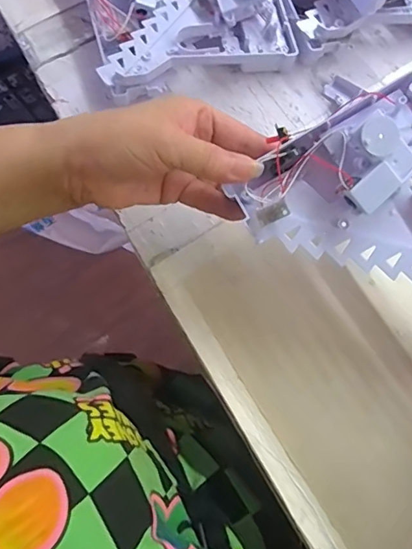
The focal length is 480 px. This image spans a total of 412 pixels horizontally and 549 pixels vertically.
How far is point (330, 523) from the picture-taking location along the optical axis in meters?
0.319

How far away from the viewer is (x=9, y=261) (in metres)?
1.147

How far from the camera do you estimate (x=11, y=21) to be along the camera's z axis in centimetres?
41.7

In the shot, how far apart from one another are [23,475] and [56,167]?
14.5 centimetres

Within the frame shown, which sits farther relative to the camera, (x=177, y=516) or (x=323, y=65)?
(x=323, y=65)

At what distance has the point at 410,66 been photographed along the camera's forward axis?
1.238ft

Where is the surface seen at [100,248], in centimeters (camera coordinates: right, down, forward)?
(-18.1, -5.4, 86.2)

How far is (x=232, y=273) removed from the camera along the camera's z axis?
35.6 cm

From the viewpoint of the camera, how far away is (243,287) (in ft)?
1.155

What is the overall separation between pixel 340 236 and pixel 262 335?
0.099 m

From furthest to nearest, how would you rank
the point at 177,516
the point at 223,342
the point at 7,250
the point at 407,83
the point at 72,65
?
the point at 7,250 > the point at 72,65 > the point at 223,342 > the point at 177,516 > the point at 407,83

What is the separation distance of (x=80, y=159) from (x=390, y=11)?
29.2cm

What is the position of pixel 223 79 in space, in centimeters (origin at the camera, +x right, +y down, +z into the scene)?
(1.4, -17.0, 38.9)

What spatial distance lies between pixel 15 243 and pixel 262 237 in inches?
38.88

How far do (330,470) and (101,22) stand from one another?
1.242 ft

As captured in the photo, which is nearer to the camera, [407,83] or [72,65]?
[407,83]

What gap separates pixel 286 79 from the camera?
0.382 meters

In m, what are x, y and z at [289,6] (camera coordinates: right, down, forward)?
(0.070, -0.229, 0.365)

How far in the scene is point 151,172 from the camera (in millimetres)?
264

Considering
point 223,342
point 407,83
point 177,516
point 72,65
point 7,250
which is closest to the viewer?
point 407,83

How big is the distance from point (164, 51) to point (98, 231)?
504mm

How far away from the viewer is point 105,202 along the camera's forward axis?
286 mm
